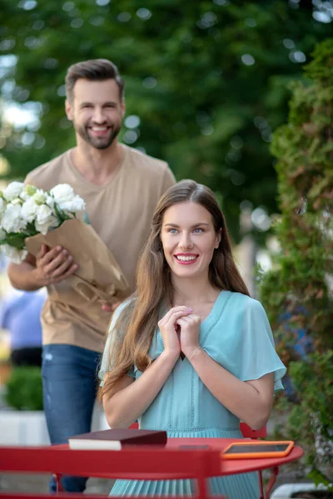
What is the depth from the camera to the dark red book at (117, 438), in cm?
228.1
